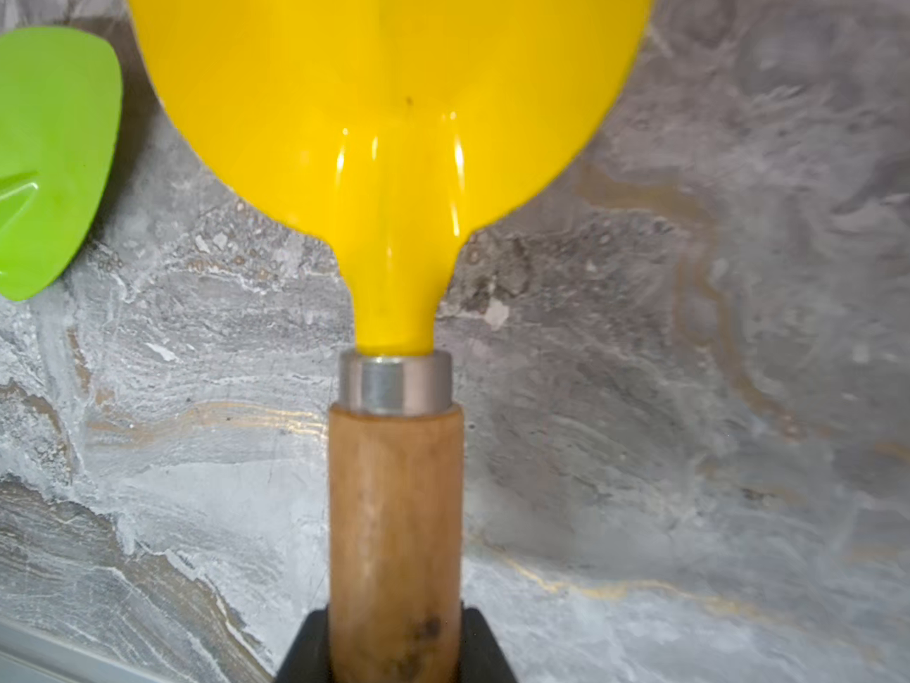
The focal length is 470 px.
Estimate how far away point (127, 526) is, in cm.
18.3
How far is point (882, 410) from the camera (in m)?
0.103
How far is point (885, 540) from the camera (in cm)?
10.7
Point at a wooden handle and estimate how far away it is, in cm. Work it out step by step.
Pixel: (393, 456)
Opposite edges: (330, 599), (459, 599)
Apparent size = 459 - 330 = 129 px
True size ~ 1.9 cm
Distance from the camera = focal length * true size / apparent size = 470 * 1.9 / 129 = 6.9 cm
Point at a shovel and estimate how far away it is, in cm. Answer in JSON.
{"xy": [27, 116], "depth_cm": 15.4}
